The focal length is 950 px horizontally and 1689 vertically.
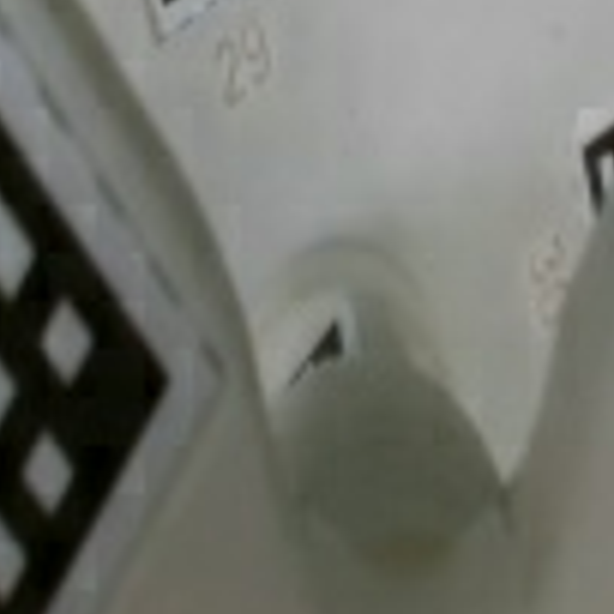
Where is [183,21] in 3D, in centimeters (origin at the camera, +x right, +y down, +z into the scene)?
(-2.1, -2.8, 16.7)

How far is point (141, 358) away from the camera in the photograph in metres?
0.06

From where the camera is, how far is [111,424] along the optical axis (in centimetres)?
6.3

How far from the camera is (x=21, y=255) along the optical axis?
61mm

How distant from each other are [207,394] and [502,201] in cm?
11.7

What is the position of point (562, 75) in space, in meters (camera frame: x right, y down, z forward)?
(0.046, -0.023, 0.170)

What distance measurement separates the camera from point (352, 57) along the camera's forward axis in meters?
0.17

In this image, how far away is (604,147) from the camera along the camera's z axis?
0.17 m

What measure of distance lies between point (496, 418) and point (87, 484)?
4.84 inches

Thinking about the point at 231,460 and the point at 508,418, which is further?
the point at 508,418

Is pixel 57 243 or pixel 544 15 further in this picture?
pixel 544 15

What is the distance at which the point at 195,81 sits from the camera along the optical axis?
168 millimetres

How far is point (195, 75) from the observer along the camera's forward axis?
16.8 cm

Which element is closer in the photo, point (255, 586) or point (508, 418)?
point (255, 586)

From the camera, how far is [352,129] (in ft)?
0.56

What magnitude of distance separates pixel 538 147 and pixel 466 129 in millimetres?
13

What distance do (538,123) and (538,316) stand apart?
20 mm

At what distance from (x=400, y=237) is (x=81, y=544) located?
114mm

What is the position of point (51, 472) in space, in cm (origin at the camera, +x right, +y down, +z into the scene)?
(-1.7, 0.6, 6.3)

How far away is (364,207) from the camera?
17.1 cm
